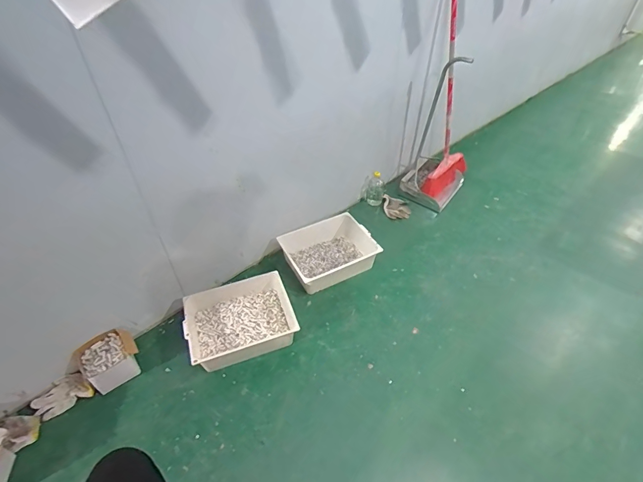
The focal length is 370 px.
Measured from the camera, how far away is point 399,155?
1.934m

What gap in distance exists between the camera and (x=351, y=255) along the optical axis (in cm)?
162.7

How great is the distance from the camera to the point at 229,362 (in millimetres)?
1264

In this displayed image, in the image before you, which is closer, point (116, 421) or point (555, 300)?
point (116, 421)

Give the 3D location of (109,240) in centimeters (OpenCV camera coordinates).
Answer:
(-65.7, -0.1, 116.2)

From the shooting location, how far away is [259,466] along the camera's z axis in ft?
3.458

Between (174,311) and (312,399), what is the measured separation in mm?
612

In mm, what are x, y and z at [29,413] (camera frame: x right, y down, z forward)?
(-899, 531, 1152)

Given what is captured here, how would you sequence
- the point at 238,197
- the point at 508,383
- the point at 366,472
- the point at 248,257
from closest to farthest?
the point at 366,472 < the point at 508,383 < the point at 238,197 < the point at 248,257

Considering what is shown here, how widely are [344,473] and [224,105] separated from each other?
3.781 ft

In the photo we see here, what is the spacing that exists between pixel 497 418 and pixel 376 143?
1.215m

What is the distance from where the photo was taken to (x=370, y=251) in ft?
5.159

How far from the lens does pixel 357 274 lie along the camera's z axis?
5.036 feet

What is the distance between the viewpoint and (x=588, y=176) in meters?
2.169

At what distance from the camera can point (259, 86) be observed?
1.246m

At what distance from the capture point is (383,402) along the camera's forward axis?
1.180m

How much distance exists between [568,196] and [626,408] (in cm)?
118.1

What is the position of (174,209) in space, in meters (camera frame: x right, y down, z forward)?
(-0.496, -0.106, 1.263)

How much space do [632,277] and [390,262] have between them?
0.969 metres

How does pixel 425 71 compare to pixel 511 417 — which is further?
pixel 425 71

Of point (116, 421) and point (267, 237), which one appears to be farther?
point (267, 237)

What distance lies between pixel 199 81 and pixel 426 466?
1262 millimetres

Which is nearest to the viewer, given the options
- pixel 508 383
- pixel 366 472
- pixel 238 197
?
pixel 366 472
